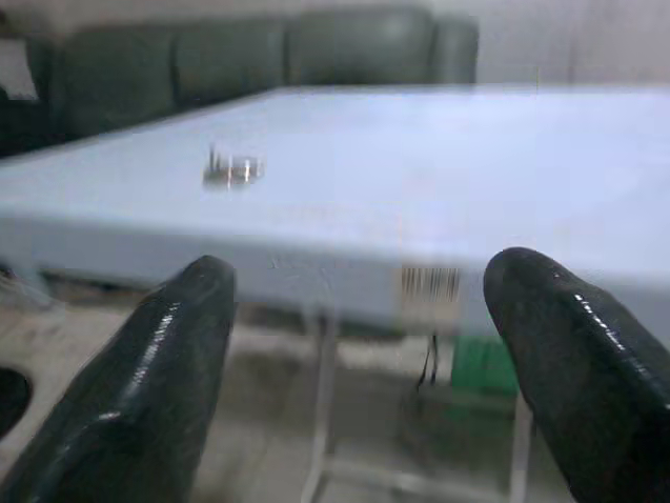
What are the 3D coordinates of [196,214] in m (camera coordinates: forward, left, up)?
(0.273, 0.089, 0.024)

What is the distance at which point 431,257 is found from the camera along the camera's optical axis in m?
0.212

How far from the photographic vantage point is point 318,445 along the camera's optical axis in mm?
762

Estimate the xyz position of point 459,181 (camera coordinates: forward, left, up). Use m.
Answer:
(0.319, -0.092, 0.052)

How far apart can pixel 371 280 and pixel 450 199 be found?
0.313ft

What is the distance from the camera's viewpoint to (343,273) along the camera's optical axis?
23.1 cm

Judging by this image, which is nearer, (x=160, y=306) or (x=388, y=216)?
(x=160, y=306)

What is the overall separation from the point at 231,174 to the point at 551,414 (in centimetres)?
30.3

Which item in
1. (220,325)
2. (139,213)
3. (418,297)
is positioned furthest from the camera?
(139,213)

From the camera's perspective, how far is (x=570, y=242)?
8.46 inches

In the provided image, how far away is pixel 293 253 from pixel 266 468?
32.82 inches

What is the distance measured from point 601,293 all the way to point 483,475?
3.171 ft

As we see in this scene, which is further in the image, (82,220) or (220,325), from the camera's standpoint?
(82,220)

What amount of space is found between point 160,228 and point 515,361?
23.0 centimetres

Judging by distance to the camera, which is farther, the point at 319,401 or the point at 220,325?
the point at 319,401

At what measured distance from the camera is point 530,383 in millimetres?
83

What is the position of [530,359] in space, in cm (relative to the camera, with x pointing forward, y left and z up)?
(8.3, -3.8, -2.1)

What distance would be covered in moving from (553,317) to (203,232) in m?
0.216

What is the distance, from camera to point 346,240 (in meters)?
0.229

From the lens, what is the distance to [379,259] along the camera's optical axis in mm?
222

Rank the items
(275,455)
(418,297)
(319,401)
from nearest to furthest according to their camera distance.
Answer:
(418,297) → (319,401) → (275,455)

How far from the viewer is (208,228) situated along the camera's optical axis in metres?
0.255

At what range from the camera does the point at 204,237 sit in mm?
256
